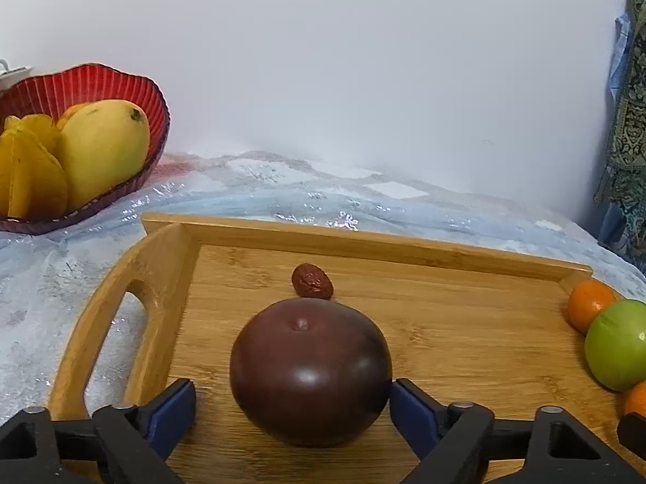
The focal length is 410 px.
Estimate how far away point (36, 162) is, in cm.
23.9
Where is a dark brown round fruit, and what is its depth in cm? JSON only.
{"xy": [311, 364], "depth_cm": 13.6}
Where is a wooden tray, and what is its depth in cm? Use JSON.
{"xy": [473, 322], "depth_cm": 24.2}
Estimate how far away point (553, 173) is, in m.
0.58
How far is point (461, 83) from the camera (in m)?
0.50
